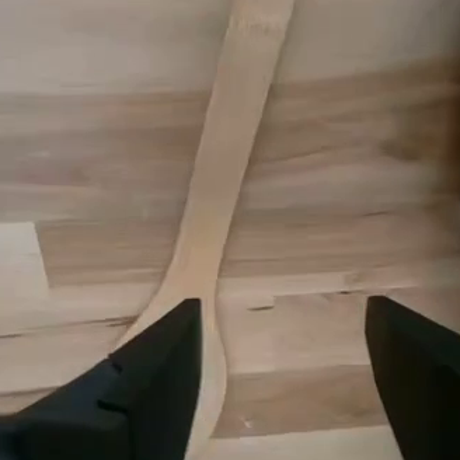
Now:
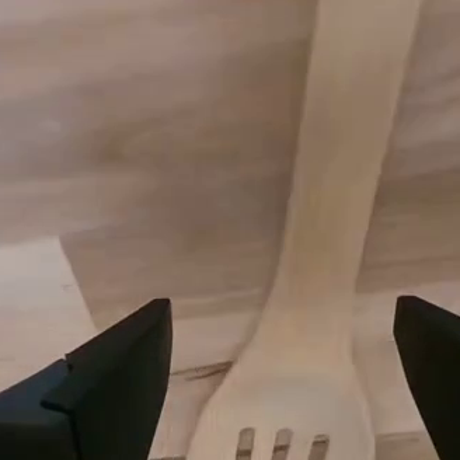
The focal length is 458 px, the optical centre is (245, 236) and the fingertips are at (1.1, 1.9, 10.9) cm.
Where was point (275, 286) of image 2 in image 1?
[169, 269]
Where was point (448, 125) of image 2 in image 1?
[273, 184]
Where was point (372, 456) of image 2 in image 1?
[224, 390]
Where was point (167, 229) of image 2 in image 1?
[104, 225]
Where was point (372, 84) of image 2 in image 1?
[233, 157]
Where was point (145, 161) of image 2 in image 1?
[96, 182]
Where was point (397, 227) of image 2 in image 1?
[243, 239]
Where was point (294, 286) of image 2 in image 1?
[181, 270]
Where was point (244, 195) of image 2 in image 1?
[153, 209]
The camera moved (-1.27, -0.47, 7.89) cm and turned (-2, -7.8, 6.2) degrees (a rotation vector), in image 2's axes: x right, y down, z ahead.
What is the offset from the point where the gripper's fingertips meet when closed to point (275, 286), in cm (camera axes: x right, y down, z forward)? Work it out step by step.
In image 1: (169, 269)
Lens distortion: small
Corrected for the turn = (169, 269) rotated by (2, 7.8, -6.2) degrees = (235, 257)
Disparity in x = 235 − 275 = -40 px
Pixels from centre = 235 − 245 = -10 px
Depth = (focal length × move right − pixels from centre × move ahead) / disparity = (458 × (-1.27) − (-10) × 7.89) / (-40) = (-581.66 − (-78.9)) / (-40) = -502.76 / (-40) = 12.6 cm
Right of the camera = (x − centre x) × depth / focal length = (275 − 245) × 12.6 / 458 = 0.8 cm
Down from the camera = (y − centre y) × depth / focal length = (286 − 236) × 12.6 / 458 = 1.4 cm
Offset = (right, down, depth) − fingertips = (0.8, 1.4, 12.6) − (1.1, 1.9, 10.9) = (-0.3, -0.5, 1.7) cm
Between the fingers? no
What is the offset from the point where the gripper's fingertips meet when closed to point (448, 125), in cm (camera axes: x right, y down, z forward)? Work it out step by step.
In image 1: (273, 184)
Lens distortion: small
Corrected for the turn = (273, 184) rotated by (2, 7.8, -6.2) degrees = (330, 161)
Disparity in x = 330 − 448 = -118 px
Pixels from centre = 330 − 245 = 85 px
Depth = (focal length × move right − pixels from centre × move ahead) / disparity = (458 × (-1.27) − 85 × 7.89) / (-118) = (-581.66 − 670.65) / (-118) = -1252.31 / (-118) = 10.6 cm
Right of the camera = (x − centre x) × depth / focal length = (448 − 245) × 10.6 / 458 = 4.7 cm
Down from the camera = (y − centre y) × depth / focal length = (125 − 236) × 10.6 / 458 = -2.6 cm
Offset = (right, down, depth) − fingertips = (4.7, -2.6, 10.6) − (1.1, 1.9, 10.9) = (3.6, -4.5, -0.3) cm
Between the fingers? no
